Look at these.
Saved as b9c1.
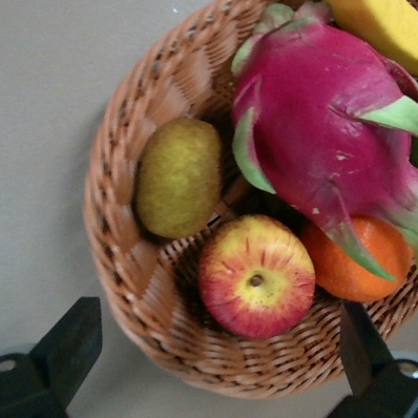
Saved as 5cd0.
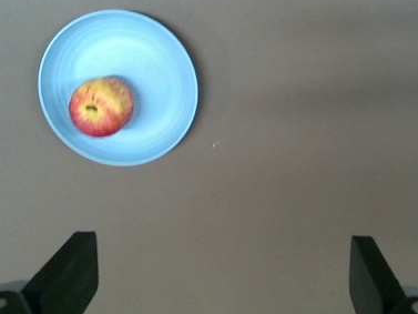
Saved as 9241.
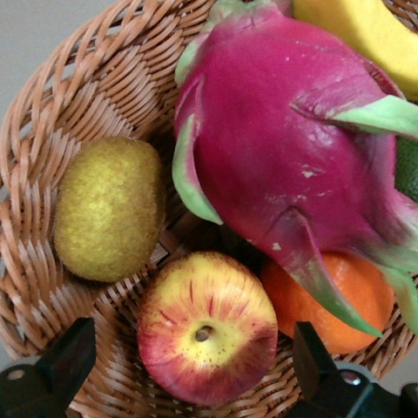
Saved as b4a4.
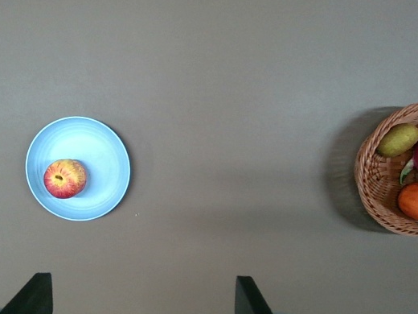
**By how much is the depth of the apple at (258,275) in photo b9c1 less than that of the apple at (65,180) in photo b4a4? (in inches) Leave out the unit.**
12.5

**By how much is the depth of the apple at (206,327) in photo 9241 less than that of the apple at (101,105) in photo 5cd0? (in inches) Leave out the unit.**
13.3

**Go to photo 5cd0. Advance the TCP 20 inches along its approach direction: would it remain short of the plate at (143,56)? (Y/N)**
N

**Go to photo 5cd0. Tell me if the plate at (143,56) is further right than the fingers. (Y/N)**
N

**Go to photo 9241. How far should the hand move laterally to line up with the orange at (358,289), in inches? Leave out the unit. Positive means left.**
-3.2

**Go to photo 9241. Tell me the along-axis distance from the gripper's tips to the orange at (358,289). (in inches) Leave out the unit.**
0.3

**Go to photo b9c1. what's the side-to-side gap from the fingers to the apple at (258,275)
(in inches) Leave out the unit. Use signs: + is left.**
-0.6

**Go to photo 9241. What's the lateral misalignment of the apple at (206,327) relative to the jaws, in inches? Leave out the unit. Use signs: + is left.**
-0.2

